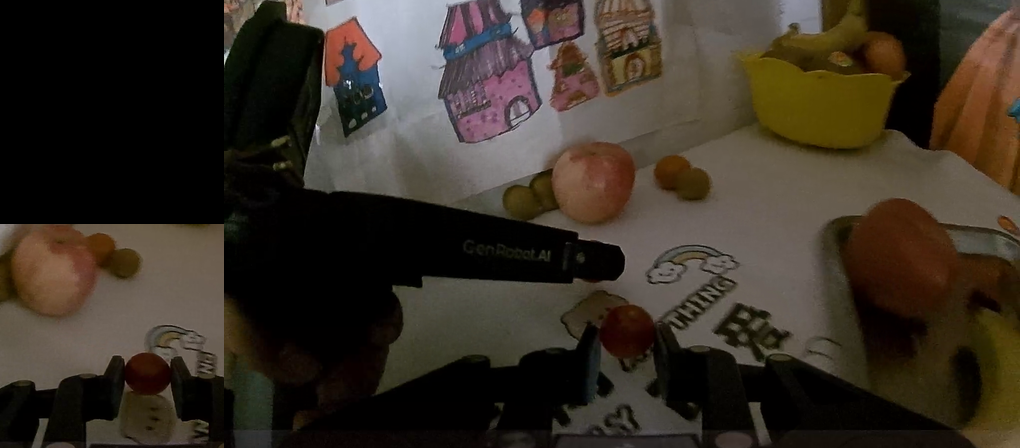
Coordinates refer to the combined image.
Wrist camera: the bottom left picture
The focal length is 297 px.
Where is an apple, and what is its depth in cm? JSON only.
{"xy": [55, 270], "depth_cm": 18.2}
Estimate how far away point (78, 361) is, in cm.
18.8
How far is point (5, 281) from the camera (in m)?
0.20
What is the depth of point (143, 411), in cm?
17.2
